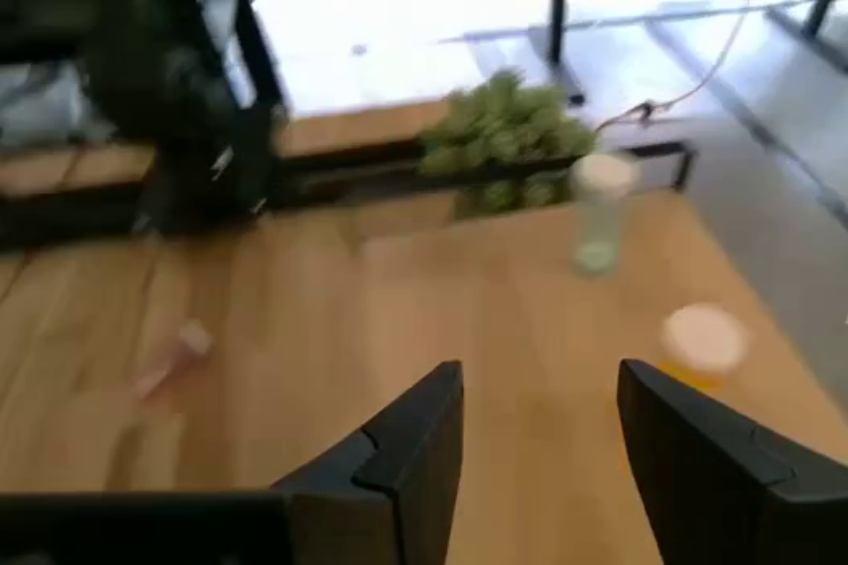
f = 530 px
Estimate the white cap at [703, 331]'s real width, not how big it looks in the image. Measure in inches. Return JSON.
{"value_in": 1.2}
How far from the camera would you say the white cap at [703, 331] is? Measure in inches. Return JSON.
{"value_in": 7.1}
